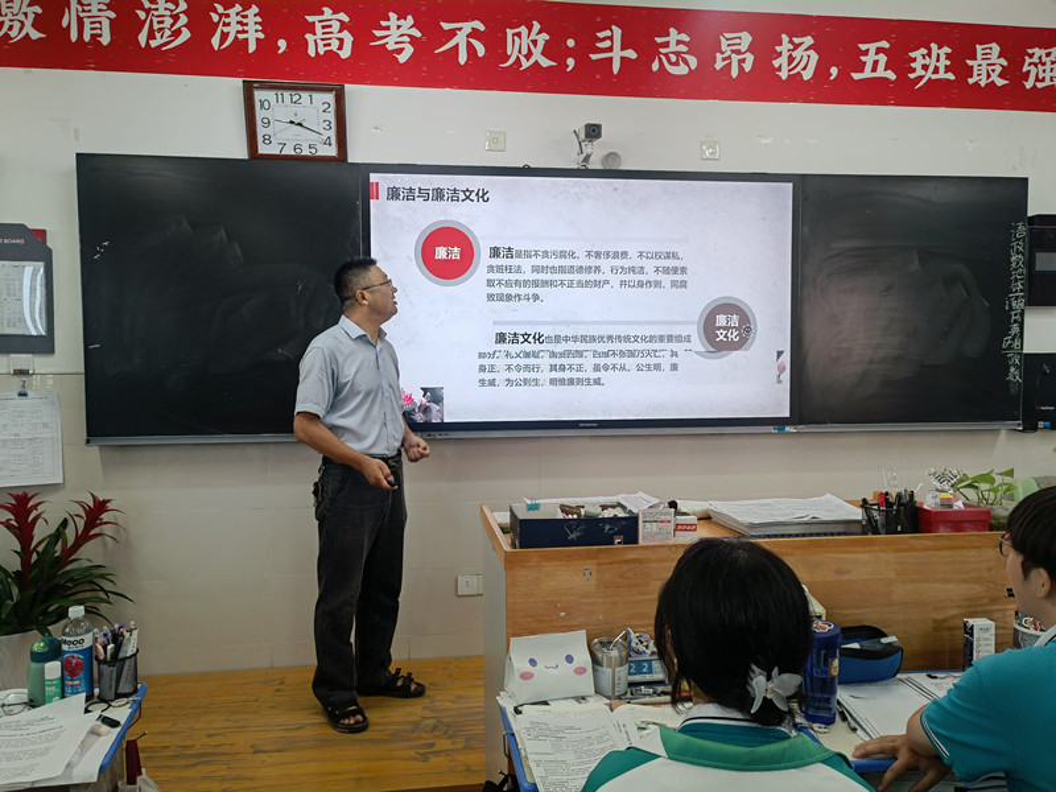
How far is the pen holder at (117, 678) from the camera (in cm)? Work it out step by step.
Edges: (138, 654), (98, 699)
Actual size ≈ 14.3 cm
Size in pixels = √((138 - 98)² + (699 - 654)²) = 60 px
Focal length ≈ 790 px
Distance = focal length × actual size / size in pixels = 790 × 14.3 / 60 = 188.3 cm
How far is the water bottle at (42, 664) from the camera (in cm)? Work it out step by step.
Edges: (44, 634), (44, 704)
Actual size ≈ 16.2 cm
Size in pixels = 704 - 634 = 70 px
Distance = focal length × actual size / size in pixels = 790 × 16.2 / 70 = 182.8 cm
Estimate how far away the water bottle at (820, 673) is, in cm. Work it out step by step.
Edges: (825, 620), (817, 726)
Actual size ≈ 23.0 cm
Size in pixels = √((825 - 817)² + (726 - 620)²) = 106 px
Distance = focal length × actual size / size in pixels = 790 × 23.0 / 106 = 171.4 cm
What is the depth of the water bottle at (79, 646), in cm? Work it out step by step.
Edges: (76, 605), (78, 694)
Actual size ≈ 20.4 cm
Size in pixels = √((78 - 76)² + (694 - 605)²) = 89 px
Distance = focal length × actual size / size in pixels = 790 × 20.4 / 89 = 181.1 cm
